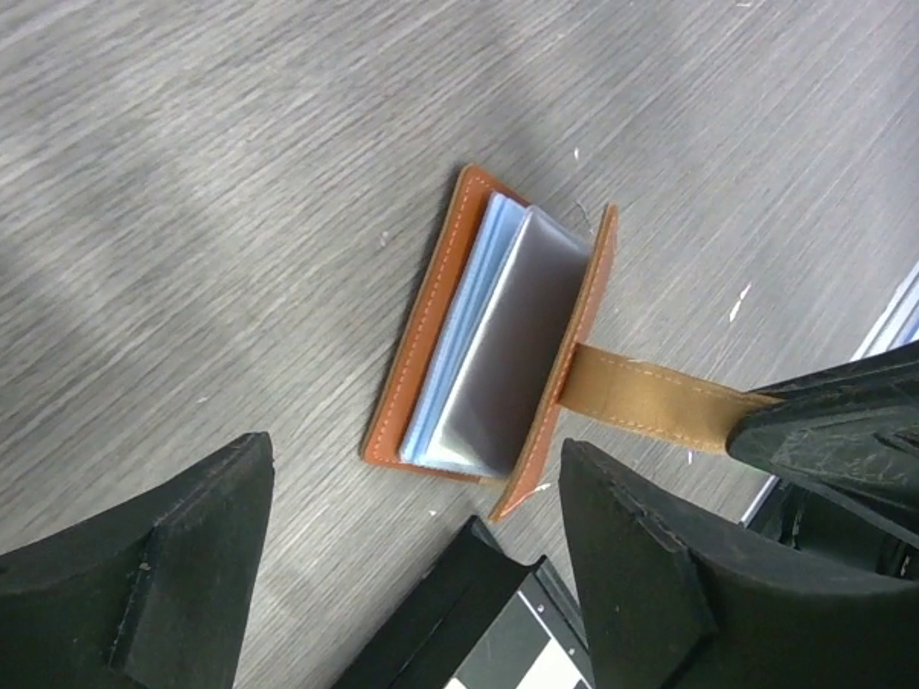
fingertips to the card holder near (x=642, y=397), forward component along the gripper's pointing direction only in centimeters? No need to be exact.
Answer: Approximately 3 cm
what sideways move puts the gripper in line with the card holder near (x=642, y=397) in centimeters? No need to be exact.
Answer: Right by 7 cm
